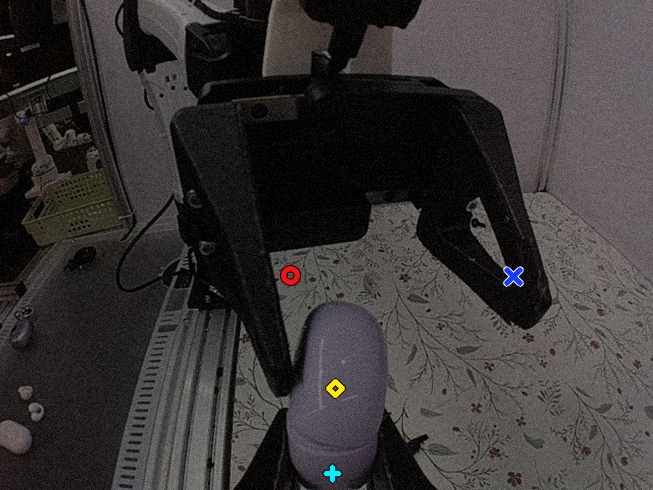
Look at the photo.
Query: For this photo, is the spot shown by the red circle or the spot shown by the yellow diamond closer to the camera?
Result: Closer: the spot shown by the yellow diamond
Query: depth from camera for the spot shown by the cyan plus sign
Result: Roughly 62 mm.
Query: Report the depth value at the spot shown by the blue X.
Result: 94 mm from the camera.
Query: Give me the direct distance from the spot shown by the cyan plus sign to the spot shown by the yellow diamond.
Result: 19 mm
